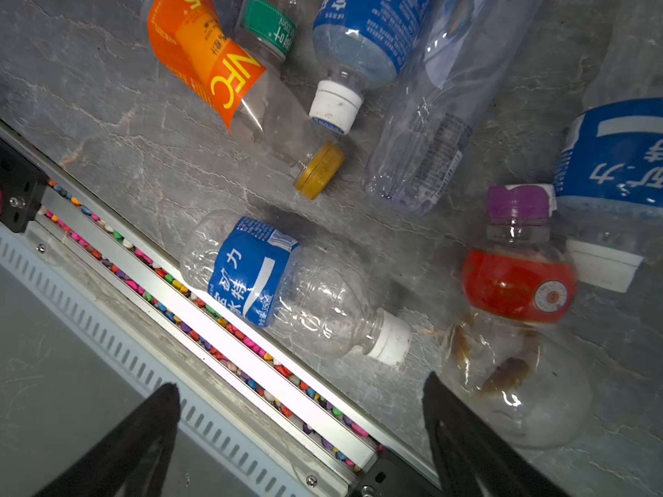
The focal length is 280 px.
For the orange-label bottle at pixel [204, 57] to line up with the gripper, a person would need to move it in this view to the right.
Left/right direction to push the blue-labelled bottle at pixel [624, 182] to the orange-label bottle at pixel [204, 57]: left.
Gripper direction (vertical, image) to get away from the blue-labelled bottle at pixel [624, 182]: down.
Considering only the image's vertical axis, the way the orange-label bottle at pixel [204, 57] lies from the blue-labelled bottle at pixel [624, 182] is up.
